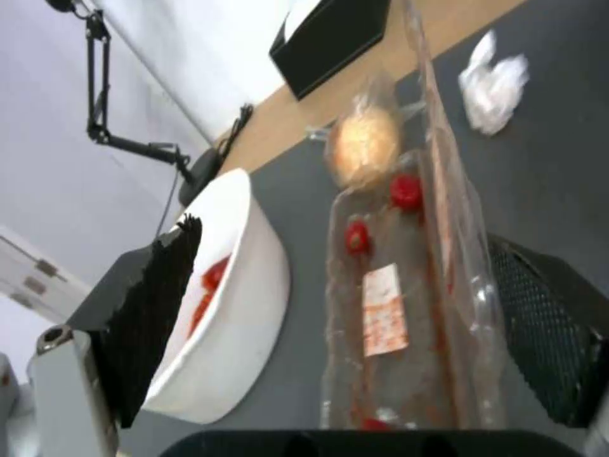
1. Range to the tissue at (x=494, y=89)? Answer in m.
0.265 m
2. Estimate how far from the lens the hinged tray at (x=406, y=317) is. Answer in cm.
24.4 cm
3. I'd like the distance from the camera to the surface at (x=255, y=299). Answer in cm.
30.6 cm
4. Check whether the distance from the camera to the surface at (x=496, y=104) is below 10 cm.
no
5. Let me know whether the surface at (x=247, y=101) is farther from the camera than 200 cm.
no
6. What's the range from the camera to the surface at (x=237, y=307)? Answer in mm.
284 mm
